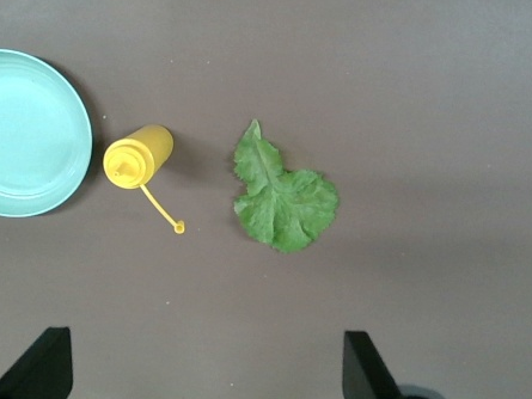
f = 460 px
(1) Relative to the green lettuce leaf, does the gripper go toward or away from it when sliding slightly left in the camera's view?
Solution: away from
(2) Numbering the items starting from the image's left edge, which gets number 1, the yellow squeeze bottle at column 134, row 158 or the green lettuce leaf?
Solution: the yellow squeeze bottle
